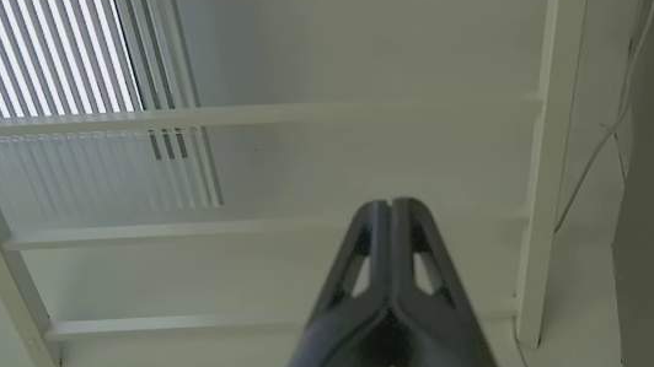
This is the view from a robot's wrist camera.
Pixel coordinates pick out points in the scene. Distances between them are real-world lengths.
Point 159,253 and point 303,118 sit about 46.0 cm from each other.
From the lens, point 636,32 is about 93.4 cm away.
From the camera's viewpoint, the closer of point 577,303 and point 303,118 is point 303,118.
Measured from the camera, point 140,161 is 106.9 cm away.
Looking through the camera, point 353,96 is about 106.1 cm away.
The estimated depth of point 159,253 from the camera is 112.7 cm.
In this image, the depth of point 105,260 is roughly 113.4 cm.
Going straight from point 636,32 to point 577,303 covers 48.2 cm.
